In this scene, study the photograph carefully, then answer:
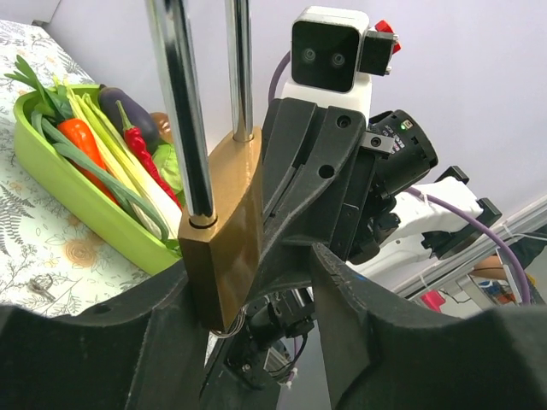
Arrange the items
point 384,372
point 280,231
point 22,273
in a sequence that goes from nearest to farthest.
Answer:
point 384,372 → point 280,231 → point 22,273

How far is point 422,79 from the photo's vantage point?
0.66 metres

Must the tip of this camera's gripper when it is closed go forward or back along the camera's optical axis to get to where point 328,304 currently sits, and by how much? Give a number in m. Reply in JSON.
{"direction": "back", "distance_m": 0.045}

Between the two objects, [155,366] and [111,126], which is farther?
[111,126]

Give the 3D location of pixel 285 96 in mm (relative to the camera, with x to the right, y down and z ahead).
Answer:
(11, -66, 199)

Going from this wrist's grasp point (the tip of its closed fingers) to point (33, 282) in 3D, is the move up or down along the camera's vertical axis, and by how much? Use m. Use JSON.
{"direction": "down", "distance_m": 0.067}

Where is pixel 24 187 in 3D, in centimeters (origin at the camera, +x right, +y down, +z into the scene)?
(-32.9, -2.8, 44.9)

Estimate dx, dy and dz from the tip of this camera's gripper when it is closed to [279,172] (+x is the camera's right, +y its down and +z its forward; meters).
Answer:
(0.008, -0.036, 0.026)

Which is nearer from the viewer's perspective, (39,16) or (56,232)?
(56,232)

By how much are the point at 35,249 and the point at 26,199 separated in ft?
0.26

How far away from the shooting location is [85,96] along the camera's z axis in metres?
0.54

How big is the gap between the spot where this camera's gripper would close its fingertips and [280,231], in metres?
0.01

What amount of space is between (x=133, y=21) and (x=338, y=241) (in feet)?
2.52

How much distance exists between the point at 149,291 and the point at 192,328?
0.85 inches

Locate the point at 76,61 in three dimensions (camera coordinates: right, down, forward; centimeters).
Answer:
(-45.1, -34.6, 78.5)

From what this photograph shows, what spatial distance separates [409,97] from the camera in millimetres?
677

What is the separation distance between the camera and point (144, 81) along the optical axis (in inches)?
30.45

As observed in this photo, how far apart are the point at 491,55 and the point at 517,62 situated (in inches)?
1.90

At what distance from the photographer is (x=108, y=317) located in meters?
0.07

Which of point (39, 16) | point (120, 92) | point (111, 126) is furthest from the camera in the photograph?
point (39, 16)

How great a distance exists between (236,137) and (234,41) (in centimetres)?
2.9

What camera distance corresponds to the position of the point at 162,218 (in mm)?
499

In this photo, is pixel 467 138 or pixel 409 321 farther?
pixel 467 138

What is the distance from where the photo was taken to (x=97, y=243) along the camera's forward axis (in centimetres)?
48.0

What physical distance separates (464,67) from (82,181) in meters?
0.69

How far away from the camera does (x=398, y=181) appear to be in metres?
0.27

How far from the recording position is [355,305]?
0.08m
